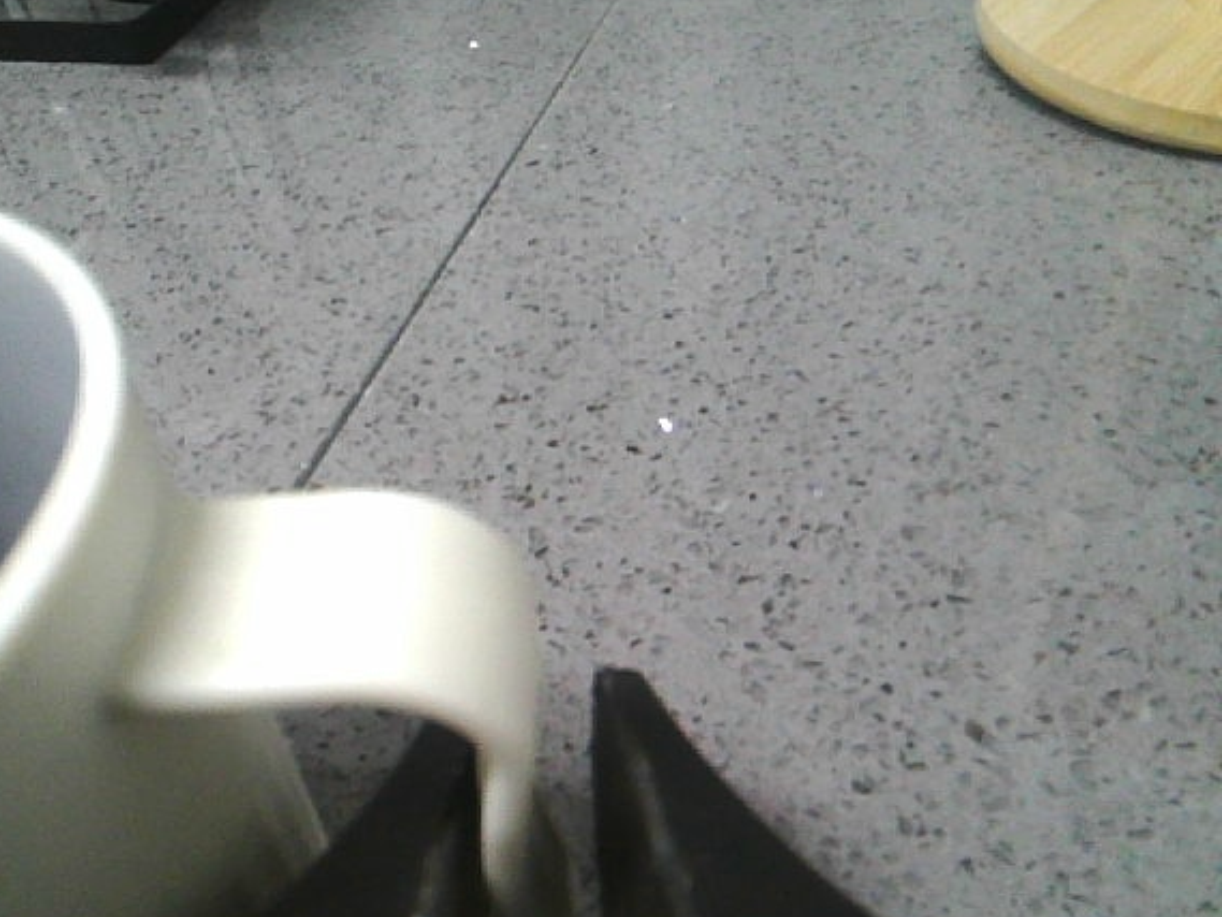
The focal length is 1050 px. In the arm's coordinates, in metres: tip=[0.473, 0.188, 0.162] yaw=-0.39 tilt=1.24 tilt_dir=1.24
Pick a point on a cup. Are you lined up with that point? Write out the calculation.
Cup: pixel (78, 636)
Going straight down, the gripper lands at: (573, 836)
Gap right in the picture: about -0.015 m
Gap up in the picture: about -0.031 m (measured in the arm's xy plane; from this camera angle, the point appears above the landing spot)
Picture right, in the arm's axes = (cos(yaw), sin(yaw)) = (cos(-0.39), sin(-0.39)) = (0.925, -0.380)
Picture up, in the arm's axes = (-sin(yaw), cos(yaw)) = (0.380, 0.925)
Move = gap right * picture right + gap up * picture up = -0.015 * (0.925, -0.380) + (-0.031) * (0.380, 0.925) = (-0.026, -0.023) m
Goal = tip + move = (0.473, 0.188) + (-0.026, -0.023) = (0.447, 0.165) m
Distance to move = sqrt((-0.026)^2 + (-0.023)^2) = 0.035 m
Lined up (within 0.02 m)? 0.035 >= 0.02, so no
